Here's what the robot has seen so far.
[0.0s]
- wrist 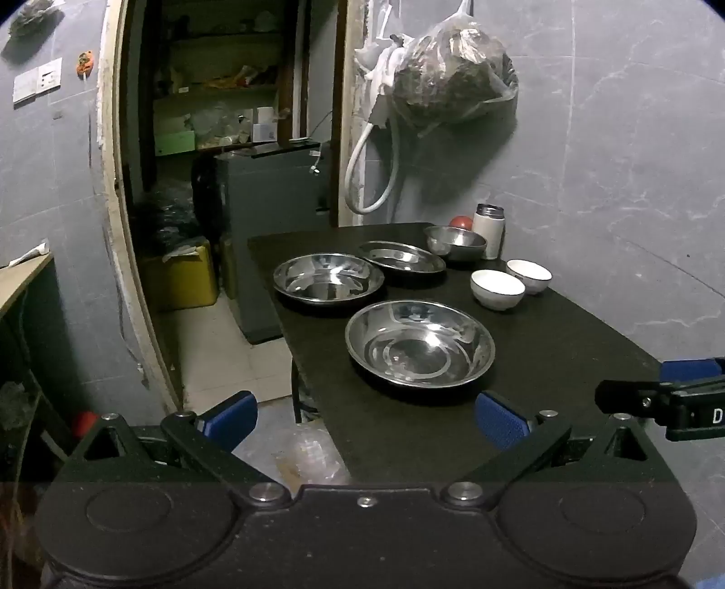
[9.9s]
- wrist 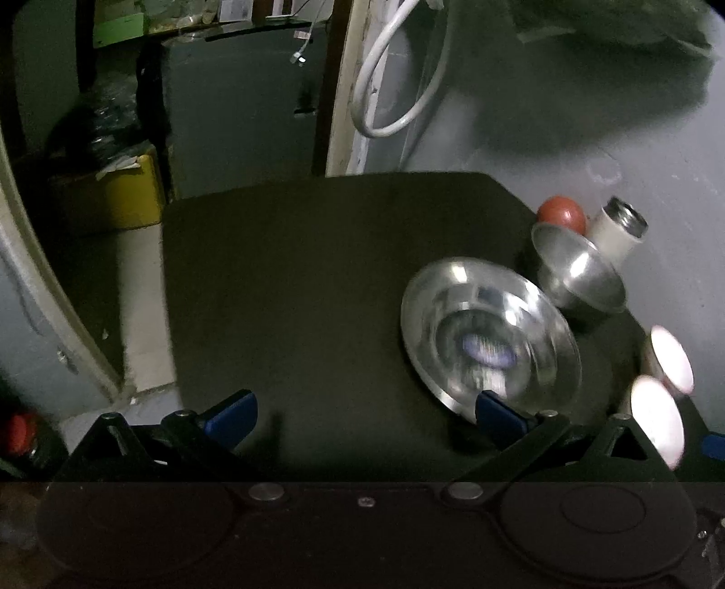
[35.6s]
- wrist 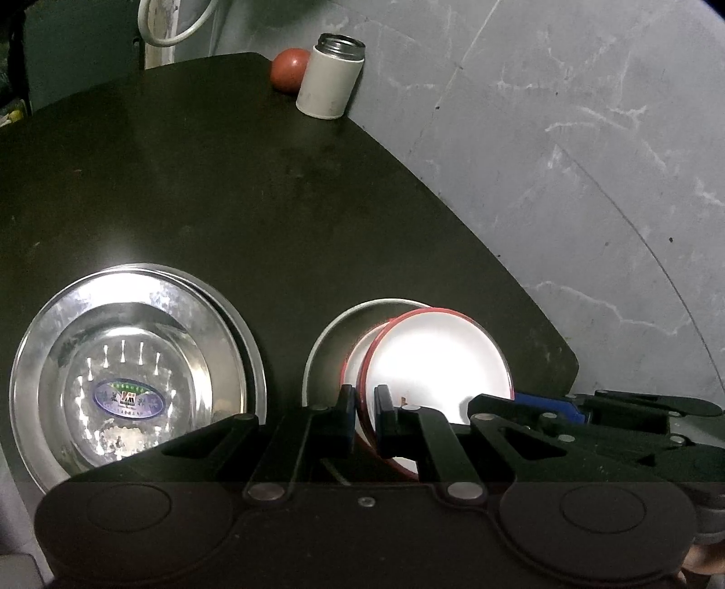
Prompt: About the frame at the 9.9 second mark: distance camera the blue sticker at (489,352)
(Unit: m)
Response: 0.259 m

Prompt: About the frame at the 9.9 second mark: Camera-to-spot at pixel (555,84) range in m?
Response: 0.339 m

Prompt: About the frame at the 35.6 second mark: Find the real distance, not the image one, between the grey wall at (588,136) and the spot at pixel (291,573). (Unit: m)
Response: 0.345 m

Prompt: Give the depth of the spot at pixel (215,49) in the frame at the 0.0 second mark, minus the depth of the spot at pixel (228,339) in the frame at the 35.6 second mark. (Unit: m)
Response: 1.260 m

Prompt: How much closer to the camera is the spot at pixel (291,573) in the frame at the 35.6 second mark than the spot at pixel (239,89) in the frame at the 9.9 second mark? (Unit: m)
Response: 0.673 m

